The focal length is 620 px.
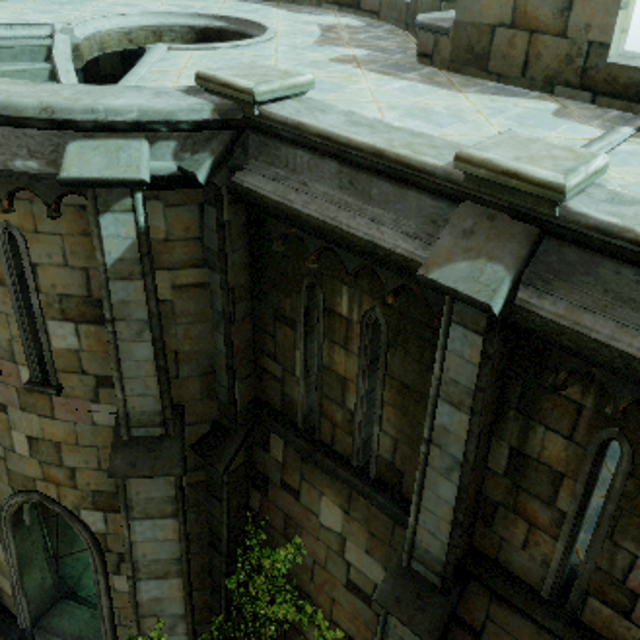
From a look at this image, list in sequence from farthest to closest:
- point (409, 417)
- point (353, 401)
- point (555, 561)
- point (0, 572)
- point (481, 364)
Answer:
point (0, 572) > point (353, 401) > point (409, 417) > point (555, 561) > point (481, 364)

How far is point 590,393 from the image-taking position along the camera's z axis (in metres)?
5.46

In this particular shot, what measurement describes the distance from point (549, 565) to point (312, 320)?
12.4 feet

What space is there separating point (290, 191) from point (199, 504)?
580 centimetres

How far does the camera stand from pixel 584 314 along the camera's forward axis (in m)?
4.93

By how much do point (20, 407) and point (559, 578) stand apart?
7623 mm

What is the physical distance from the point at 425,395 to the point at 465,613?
293cm

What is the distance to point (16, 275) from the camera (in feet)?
27.0

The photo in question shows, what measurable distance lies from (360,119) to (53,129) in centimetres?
324

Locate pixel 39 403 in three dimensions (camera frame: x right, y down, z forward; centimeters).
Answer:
(-399, 114, 950)

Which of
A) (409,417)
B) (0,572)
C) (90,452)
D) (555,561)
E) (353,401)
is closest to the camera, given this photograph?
(555,561)

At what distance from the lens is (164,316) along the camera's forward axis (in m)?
8.42

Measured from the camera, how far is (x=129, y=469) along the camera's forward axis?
29.8 ft

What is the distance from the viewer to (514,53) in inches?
316

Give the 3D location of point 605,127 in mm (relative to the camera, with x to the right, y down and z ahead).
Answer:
(3349, -2255, 6834)

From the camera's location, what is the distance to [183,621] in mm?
10699

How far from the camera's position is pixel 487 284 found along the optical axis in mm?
4870

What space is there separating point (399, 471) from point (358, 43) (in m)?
7.10

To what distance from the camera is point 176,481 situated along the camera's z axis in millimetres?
9358

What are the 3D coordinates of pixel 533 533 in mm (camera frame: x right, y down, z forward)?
(2270, 2214, 6702)

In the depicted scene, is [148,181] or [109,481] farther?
[109,481]

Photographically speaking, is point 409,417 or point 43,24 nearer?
point 409,417

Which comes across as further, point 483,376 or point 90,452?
point 90,452
